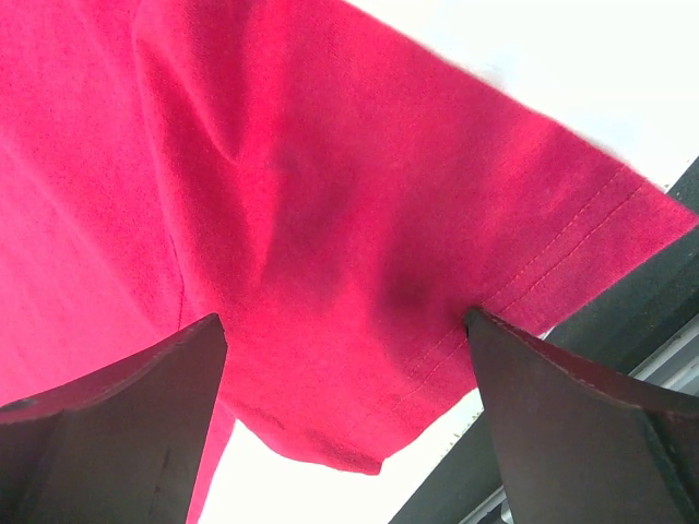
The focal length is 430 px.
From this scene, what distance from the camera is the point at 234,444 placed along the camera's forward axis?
0.909 feet

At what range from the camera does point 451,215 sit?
0.444 ft

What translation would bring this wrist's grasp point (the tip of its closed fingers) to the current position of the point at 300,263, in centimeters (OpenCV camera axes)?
(-1.7, -1.9, 1.5)

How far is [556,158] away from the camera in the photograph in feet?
0.39

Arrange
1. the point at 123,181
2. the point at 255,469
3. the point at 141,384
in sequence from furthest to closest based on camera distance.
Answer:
the point at 255,469 > the point at 123,181 > the point at 141,384

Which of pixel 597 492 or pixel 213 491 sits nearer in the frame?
pixel 597 492

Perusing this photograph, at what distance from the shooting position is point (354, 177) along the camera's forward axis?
0.14m

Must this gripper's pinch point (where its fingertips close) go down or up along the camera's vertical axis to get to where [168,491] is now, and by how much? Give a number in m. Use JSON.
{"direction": "down", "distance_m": 0.036}

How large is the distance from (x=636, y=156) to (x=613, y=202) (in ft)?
0.04

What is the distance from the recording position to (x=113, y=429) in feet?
0.26

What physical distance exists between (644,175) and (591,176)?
13mm

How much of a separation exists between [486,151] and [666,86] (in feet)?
0.14

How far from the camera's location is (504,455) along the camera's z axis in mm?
116

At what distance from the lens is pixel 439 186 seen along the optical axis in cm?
13.2

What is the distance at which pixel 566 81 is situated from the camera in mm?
107

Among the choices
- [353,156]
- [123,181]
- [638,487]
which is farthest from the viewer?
[123,181]

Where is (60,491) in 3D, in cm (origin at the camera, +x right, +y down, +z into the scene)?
(-4.4, 3.5, 6.5)

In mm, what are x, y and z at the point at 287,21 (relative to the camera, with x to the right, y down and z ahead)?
(-18, -71, 122)

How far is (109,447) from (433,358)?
0.12 m

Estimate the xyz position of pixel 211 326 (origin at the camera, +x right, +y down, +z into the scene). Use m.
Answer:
(-0.043, 0.019, 0.134)

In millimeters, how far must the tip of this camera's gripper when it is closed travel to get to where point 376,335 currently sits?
22

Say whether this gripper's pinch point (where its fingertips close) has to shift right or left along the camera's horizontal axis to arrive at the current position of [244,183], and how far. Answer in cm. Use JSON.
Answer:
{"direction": "left", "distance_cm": 3.6}

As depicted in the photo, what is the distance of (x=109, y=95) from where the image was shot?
0.538 ft

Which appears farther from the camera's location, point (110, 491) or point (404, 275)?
point (404, 275)

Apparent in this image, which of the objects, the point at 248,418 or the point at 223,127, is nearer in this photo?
the point at 223,127

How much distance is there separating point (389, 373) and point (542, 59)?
12.3cm

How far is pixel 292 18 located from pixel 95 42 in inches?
3.22
